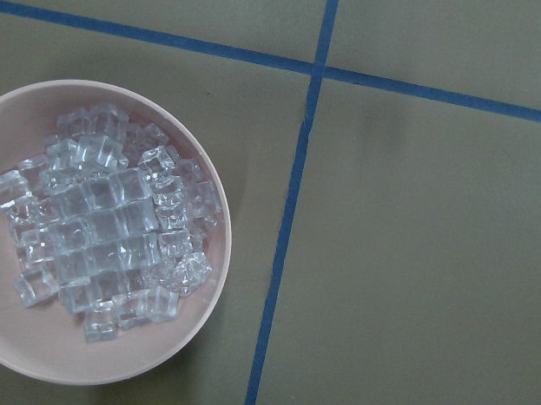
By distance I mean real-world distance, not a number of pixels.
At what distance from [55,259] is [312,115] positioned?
0.786 ft

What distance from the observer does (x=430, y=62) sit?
0.351 metres

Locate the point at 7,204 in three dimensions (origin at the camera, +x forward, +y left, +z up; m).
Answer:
(0.306, 0.201, -0.001)

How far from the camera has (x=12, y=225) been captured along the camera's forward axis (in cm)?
31.4

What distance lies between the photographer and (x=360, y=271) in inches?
14.47

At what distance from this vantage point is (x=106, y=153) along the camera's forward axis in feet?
0.961

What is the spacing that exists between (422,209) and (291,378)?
0.648 feet

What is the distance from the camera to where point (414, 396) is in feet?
1.243

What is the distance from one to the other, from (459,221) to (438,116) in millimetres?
97

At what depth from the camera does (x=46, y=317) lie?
31.7cm

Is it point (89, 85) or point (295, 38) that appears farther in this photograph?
point (295, 38)

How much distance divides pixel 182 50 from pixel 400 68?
0.191 metres

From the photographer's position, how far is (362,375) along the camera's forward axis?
376 millimetres

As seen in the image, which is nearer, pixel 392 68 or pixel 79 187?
pixel 79 187

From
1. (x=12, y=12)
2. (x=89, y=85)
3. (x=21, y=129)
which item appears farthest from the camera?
(x=12, y=12)

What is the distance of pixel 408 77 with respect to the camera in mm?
352

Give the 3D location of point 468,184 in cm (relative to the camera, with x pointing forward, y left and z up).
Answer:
(36.2, -17.8, 1.6)

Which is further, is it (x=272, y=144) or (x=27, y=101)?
(x=272, y=144)

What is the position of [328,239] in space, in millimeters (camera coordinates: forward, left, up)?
(364, -53, -34)

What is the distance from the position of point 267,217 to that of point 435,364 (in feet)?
0.690

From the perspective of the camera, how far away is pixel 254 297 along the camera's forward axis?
36.8 cm

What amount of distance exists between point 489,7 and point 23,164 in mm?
410

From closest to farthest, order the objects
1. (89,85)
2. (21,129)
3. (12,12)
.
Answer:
(89,85)
(21,129)
(12,12)
